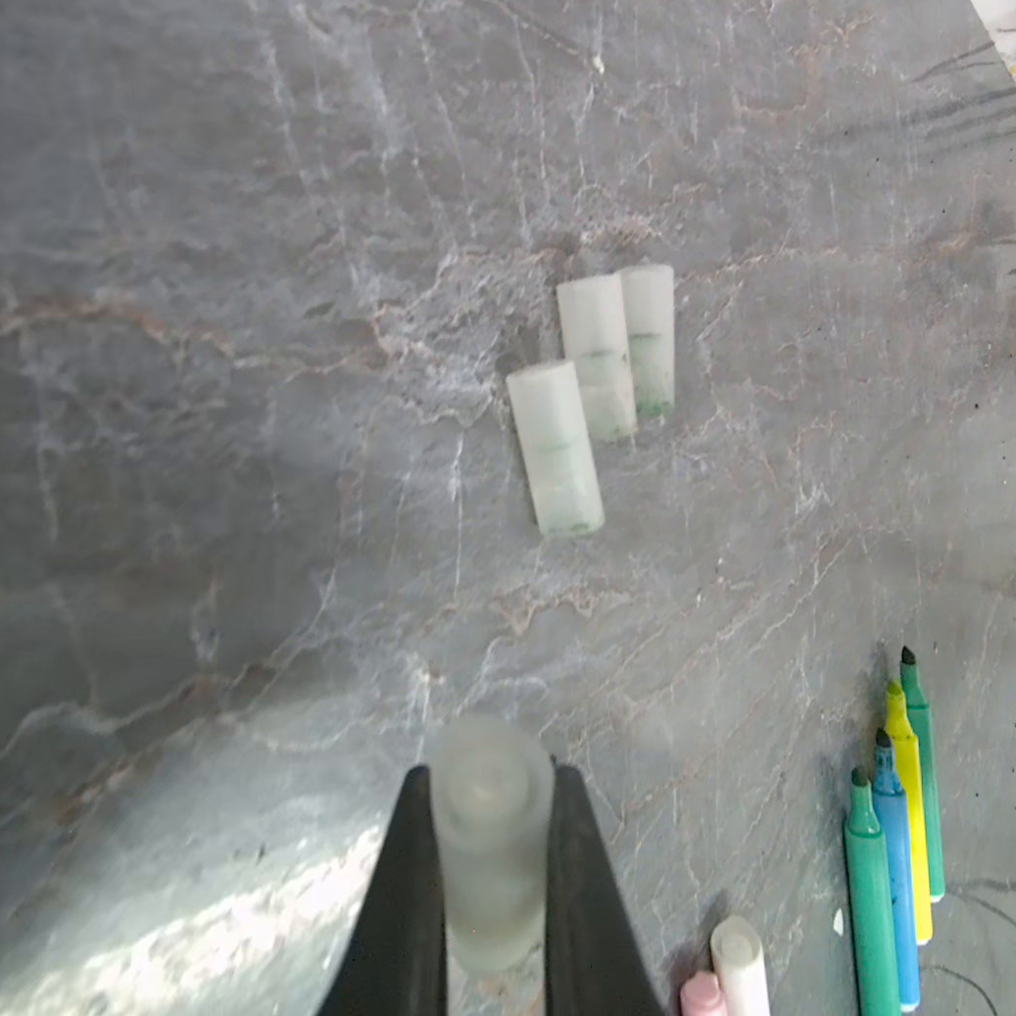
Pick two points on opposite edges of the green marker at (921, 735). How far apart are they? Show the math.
Physical size ≈ 11.8 cm
Opposite edges: (909, 648), (943, 896)
Apparent size = √((943 − 909)² + (896 − 648)²) = 250 px
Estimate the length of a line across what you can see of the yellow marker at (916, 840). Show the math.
Physical size ≈ 11.7 cm
Opposite edges: (894, 682), (930, 936)
Apparent size = √((930 − 894)² + (936 − 682)²) = 257 px
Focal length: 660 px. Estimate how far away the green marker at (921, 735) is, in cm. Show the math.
Depth = focal length × physical size ÷ apparent size = 660 × 11.8 ÷ 250 = 31.2 cm
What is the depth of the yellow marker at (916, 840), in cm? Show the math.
Depth = focal length × physical size ÷ apparent size = 660 × 11.7 ÷ 257 = 30.0 cm
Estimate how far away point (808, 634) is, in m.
0.258
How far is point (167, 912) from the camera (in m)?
0.100
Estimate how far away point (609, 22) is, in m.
0.176
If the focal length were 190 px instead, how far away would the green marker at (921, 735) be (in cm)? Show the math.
Depth = focal length × physical size ÷ apparent size = 190 × 11.8 ÷ 250 = 9.0 cm
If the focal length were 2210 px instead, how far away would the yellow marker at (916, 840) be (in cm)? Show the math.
Depth = focal length × physical size ÷ apparent size = 2210 × 11.7 ÷ 257 = 100.6 cm
